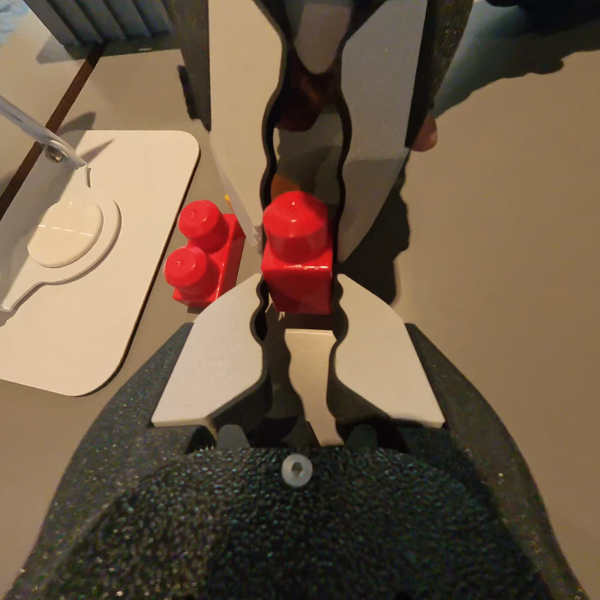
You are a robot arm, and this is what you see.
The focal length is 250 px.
The point at [555, 315] — depth? -> 13.9 cm
The two-stud red block located at [204, 256] further away than the single-stud red block located at [297, 256]? (yes/no) -> Yes
the depth at the point at [438, 8]? -> 8.0 cm
depth of the point at [364, 415] -> 6.5 cm
How much distance separates the camera from the point at [577, 47]? -> 19.3 cm
I'd like to know the distance between the single-stud red block located at [297, 256] and the two-stud red block located at [204, 256]. -> 6.7 cm
